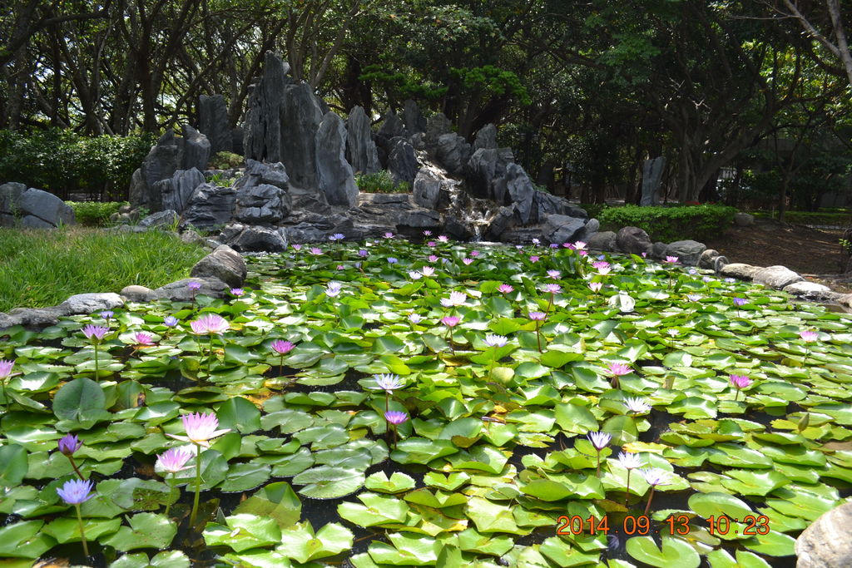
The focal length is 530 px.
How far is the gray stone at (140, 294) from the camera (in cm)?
440.2
